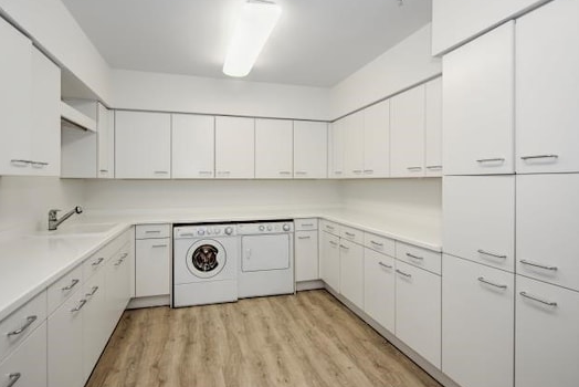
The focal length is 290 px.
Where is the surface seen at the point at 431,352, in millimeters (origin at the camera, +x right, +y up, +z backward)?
(936, -1049, -1984)

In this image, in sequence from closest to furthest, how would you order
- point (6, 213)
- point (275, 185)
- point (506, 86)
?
point (506, 86), point (6, 213), point (275, 185)

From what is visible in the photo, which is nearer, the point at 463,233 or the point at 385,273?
the point at 463,233

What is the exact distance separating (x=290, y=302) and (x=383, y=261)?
1278mm

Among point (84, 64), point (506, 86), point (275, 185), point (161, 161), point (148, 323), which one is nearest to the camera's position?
point (506, 86)

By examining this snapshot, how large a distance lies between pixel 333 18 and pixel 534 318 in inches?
87.0

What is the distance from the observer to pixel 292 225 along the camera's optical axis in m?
3.45

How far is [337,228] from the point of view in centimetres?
322

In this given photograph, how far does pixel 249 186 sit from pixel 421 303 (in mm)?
2483

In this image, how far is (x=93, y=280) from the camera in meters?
1.84

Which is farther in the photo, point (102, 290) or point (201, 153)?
point (201, 153)

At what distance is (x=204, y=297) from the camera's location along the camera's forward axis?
3.12 m

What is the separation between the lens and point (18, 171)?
4.65 ft

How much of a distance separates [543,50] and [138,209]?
3.73 meters

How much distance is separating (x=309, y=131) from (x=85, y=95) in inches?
98.9

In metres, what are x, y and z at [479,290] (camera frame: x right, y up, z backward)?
(1.05, -0.54, -1.67)

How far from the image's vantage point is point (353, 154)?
133 inches

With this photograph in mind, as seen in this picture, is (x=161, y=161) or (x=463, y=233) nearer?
(x=463, y=233)

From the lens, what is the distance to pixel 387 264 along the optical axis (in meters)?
2.41

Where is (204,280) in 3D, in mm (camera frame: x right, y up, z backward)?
(-932, -944, -3123)

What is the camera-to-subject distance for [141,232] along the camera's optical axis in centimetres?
294

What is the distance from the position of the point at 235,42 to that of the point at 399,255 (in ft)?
7.02

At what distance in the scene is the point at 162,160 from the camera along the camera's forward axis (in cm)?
323
